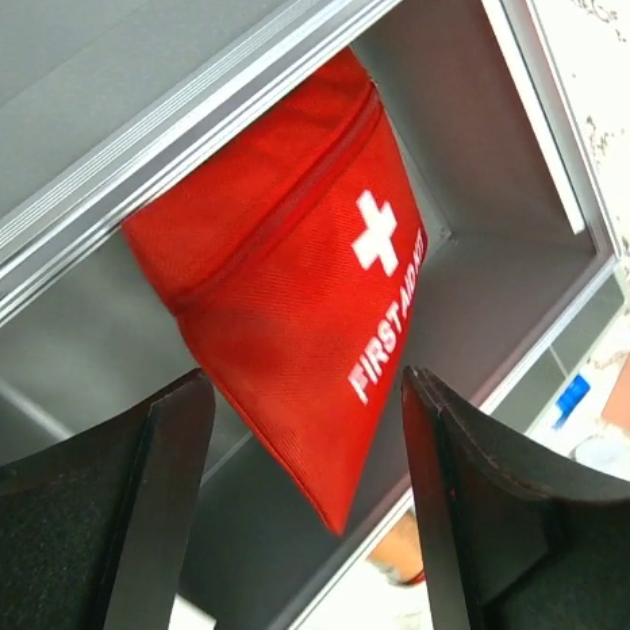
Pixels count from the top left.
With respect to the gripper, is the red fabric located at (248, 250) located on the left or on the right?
left
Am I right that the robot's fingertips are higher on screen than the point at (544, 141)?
no
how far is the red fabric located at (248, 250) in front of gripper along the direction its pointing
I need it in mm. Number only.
70
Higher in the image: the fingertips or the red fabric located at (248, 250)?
the red fabric located at (248, 250)
